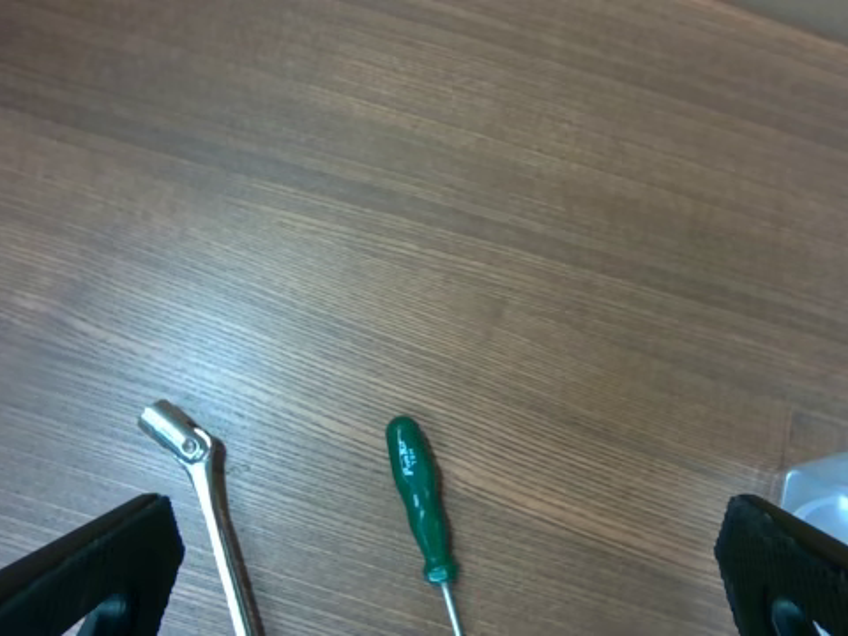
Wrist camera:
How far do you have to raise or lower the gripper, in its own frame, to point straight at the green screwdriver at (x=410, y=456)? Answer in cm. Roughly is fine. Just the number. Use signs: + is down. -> 10
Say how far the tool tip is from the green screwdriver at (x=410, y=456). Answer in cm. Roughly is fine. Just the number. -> 16
